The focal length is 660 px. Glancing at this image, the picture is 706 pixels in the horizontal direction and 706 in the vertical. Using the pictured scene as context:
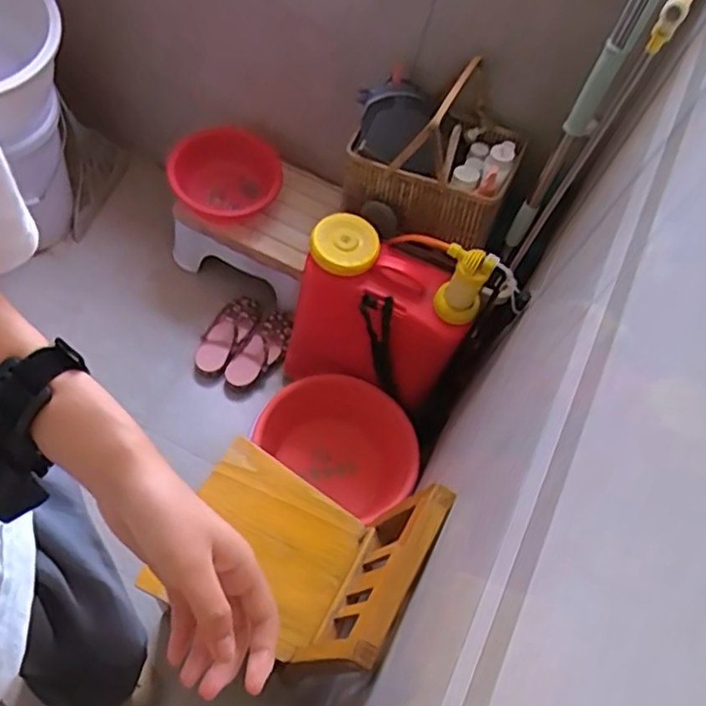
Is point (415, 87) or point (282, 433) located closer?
point (415, 87)

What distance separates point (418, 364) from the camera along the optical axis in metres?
1.417

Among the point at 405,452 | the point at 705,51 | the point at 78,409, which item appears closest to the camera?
the point at 78,409

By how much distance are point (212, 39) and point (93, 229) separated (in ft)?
1.889

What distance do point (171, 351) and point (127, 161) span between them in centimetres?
62.0

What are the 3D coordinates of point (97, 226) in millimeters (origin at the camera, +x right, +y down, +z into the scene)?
(-681, -331, 1752)

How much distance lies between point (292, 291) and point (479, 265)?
540 mm

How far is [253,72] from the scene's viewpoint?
1.519m

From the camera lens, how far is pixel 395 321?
129.3cm

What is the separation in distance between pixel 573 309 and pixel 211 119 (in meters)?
1.021

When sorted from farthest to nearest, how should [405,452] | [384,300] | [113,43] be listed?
1. [113,43]
2. [405,452]
3. [384,300]

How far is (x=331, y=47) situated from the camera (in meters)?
1.426

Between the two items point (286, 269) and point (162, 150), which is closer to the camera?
point (286, 269)

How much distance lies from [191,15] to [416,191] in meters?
0.668

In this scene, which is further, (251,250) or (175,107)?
(175,107)

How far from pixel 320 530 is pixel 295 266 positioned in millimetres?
659

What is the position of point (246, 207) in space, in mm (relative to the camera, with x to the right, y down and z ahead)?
(-254, -334, 1574)

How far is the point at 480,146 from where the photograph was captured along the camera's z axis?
1336 mm

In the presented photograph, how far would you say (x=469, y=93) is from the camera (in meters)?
1.335

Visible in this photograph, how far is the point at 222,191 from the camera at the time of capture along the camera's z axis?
1587 millimetres

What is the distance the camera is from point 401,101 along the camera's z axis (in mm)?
1207

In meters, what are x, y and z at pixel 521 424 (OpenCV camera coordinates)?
(0.283, 0.125, 1.143)

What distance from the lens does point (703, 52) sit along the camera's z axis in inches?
39.19
